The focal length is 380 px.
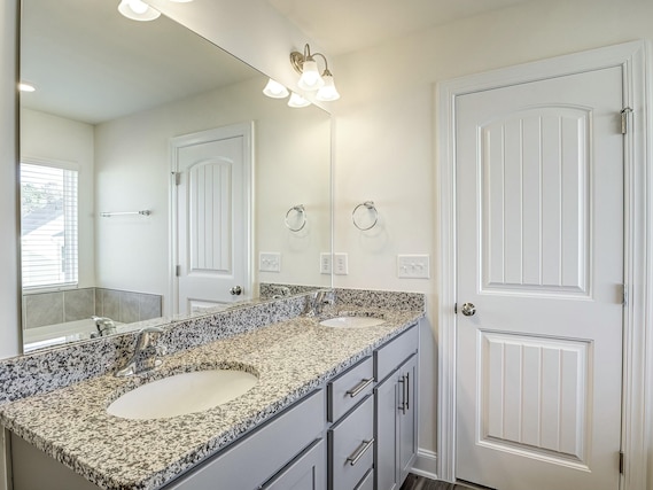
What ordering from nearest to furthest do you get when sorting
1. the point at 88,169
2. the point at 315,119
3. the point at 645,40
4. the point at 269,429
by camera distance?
the point at 269,429 < the point at 88,169 < the point at 645,40 < the point at 315,119

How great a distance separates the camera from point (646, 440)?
5.17 ft

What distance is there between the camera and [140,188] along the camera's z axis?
1279 millimetres

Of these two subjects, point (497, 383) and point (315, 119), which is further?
point (315, 119)

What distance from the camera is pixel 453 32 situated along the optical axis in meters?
1.94

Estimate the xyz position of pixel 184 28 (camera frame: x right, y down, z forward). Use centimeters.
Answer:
(-52, -80, 139)

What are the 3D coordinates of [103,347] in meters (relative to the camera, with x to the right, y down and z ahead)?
(-0.65, 0.30, 1.11)

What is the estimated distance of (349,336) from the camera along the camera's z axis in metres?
1.56

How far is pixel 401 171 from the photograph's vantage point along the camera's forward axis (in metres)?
2.08

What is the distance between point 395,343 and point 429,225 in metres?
0.67

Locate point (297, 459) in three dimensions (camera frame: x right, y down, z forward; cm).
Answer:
(-8, 59, 104)

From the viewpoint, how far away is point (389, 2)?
5.84ft

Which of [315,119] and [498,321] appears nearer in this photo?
[498,321]

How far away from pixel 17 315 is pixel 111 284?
27cm

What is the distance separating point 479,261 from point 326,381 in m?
1.11

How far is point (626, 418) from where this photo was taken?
1.61 meters

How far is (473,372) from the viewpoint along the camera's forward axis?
6.28ft

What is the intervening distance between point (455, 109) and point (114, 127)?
1554 millimetres

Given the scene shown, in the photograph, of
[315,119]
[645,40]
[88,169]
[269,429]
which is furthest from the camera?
[315,119]

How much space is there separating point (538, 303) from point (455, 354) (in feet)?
1.55

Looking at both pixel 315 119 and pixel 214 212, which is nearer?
pixel 214 212

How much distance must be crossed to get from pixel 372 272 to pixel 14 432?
1662 mm

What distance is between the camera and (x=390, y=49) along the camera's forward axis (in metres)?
2.11
